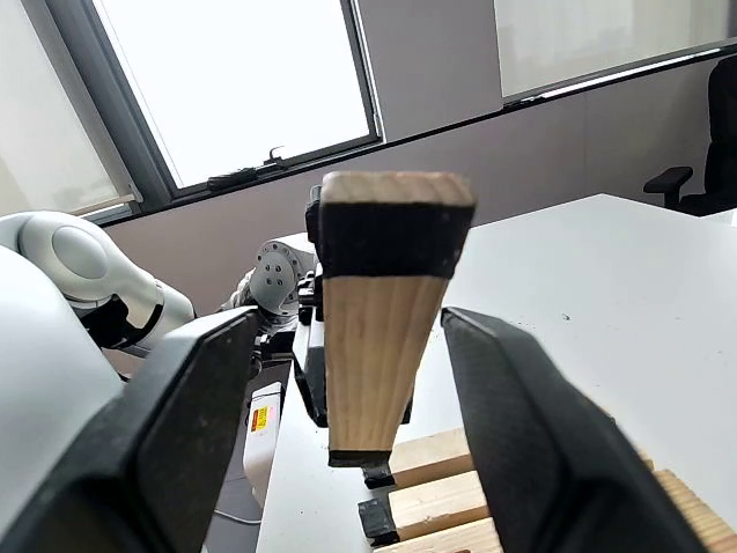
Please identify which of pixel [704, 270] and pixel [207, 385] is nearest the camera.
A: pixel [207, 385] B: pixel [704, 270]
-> A
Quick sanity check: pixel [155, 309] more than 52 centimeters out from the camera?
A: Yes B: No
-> B
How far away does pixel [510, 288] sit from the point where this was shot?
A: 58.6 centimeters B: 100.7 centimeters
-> A
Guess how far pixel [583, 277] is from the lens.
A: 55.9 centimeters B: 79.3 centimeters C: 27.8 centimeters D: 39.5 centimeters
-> A
